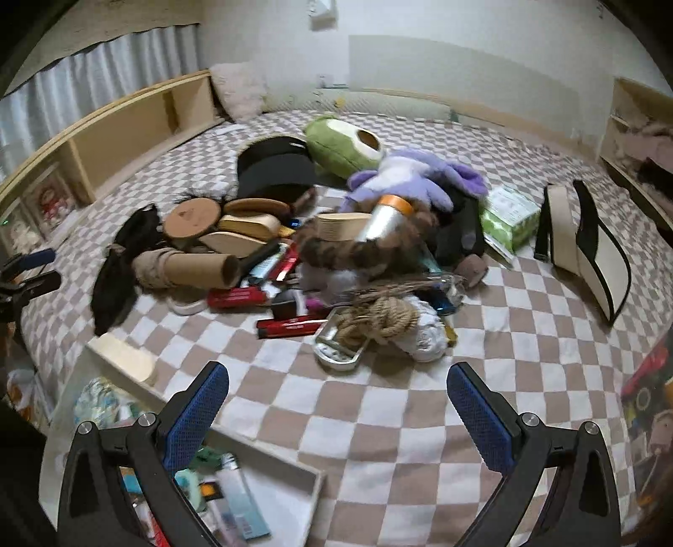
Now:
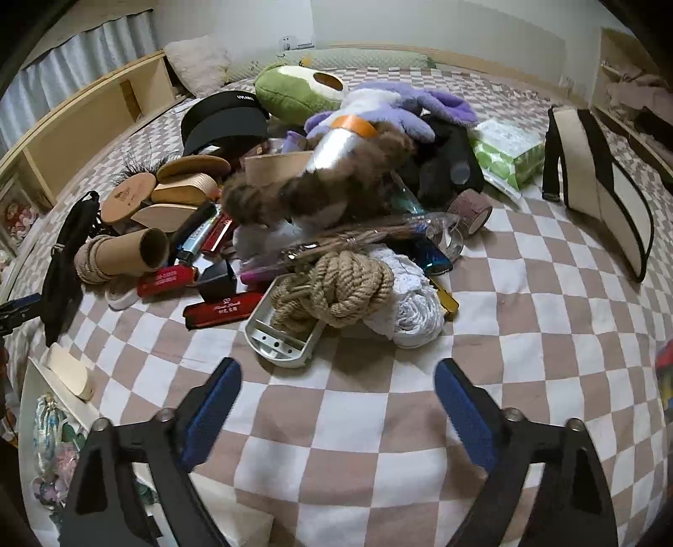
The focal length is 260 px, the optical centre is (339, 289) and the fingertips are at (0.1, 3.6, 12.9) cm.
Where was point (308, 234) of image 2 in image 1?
[360, 280]
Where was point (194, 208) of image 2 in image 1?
[262, 243]
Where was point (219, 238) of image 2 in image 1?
[285, 271]
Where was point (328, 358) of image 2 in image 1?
[369, 365]
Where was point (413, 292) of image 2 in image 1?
[430, 325]
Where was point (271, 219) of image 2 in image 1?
[338, 268]
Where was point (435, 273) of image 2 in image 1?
[444, 314]
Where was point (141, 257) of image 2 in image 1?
[221, 277]
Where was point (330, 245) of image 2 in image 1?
[381, 291]
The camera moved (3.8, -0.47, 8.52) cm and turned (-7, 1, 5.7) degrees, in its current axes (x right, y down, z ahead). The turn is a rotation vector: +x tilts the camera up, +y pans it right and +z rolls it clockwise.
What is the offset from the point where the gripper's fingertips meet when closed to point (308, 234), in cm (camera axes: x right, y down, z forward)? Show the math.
Match in image 1: (360, 280)
Lens distortion: small
Corrected for the turn = (360, 280) rotated by (7, -1, -5.7) degrees = (353, 246)
Shift in x = 353 - 308 = 45 px
Pixels from centre = 353 - 339 = 14 px
Depth = (focal length · move right - pixels from centre · move ahead) / shift = (260 · 3.8 - 14 · 8.52) / 45 = (988 - 119.28) / 45 = 868.72 / 45 = 19.3 cm
Right of the camera = (x - centre x) · depth / focal length = (308 - 339) · 19.3 / 260 = -2.3 cm
Down from the camera = (y - centre y) · depth / focal length = (234 - 289) · 19.3 / 260 = -4.1 cm
Offset = (right, down, depth) - fingertips = (-2.3, -4.1, 19.3) - (0.1, 3.6, 12.9) = (-2.4, -7.7, 6.4) cm
Would closing now pinch that exact spot? no
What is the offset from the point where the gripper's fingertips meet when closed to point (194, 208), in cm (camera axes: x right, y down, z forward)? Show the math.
Match in image 1: (262, 243)
Lens distortion: too large to triangulate
Depth ≈ 24.2 cm
Right of the camera ≈ -15.8 cm
Down from the camera ≈ -8.8 cm
Offset = (right, down, depth) - fingertips = (-15.8, -8.8, 24.2) - (0.1, 3.6, 12.9) = (-15.9, -12.4, 11.3) cm
Would closing now pinch that exact spot? no
